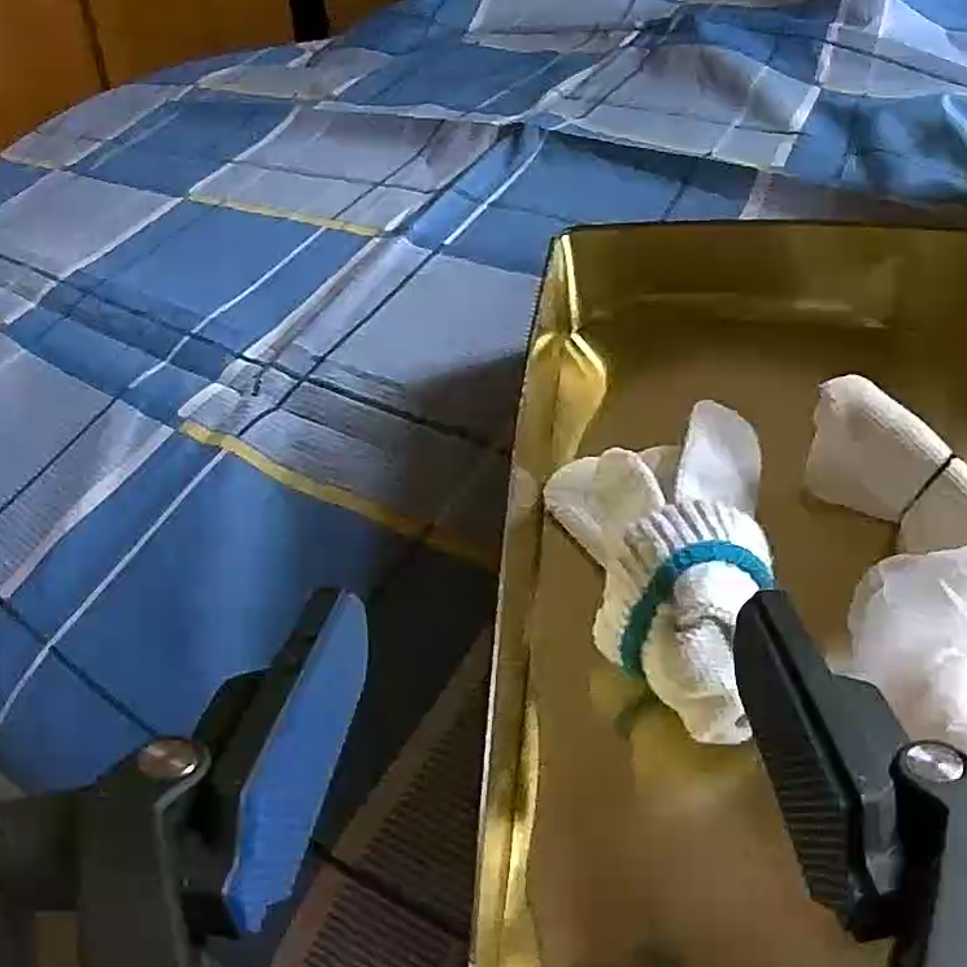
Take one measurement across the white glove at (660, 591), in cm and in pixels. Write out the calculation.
Real size ≈ 5.0 cm
Opposite edges: (596, 614), (770, 554)
Size in pixels = √((770 − 596)² + (614 − 554)²) = 184 px
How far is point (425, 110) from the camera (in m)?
0.527
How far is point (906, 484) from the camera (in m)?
0.228
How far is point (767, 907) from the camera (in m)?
0.169
